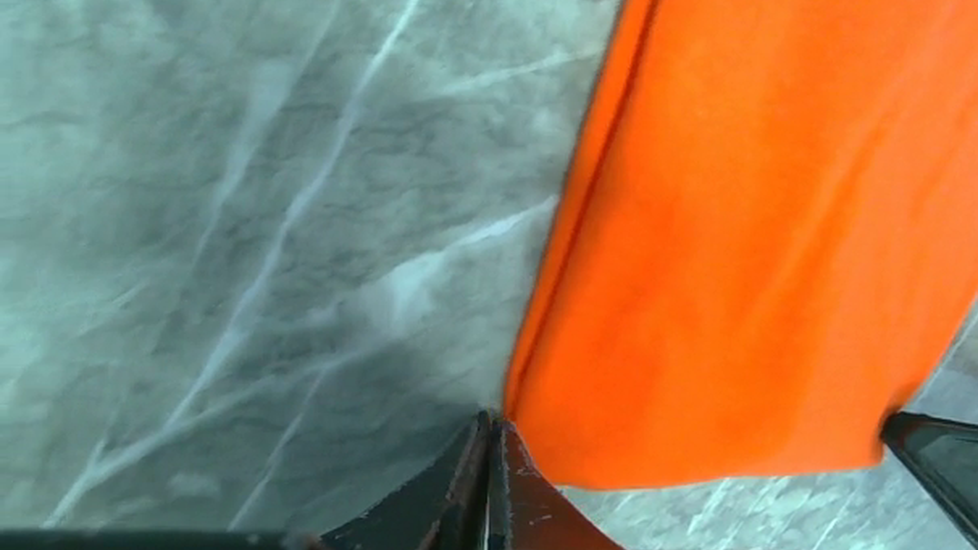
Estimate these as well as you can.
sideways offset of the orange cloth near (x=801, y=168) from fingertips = Right: 82 mm
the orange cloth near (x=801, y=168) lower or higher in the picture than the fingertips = Higher
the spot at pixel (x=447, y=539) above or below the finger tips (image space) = Below
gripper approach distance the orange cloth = 65 mm
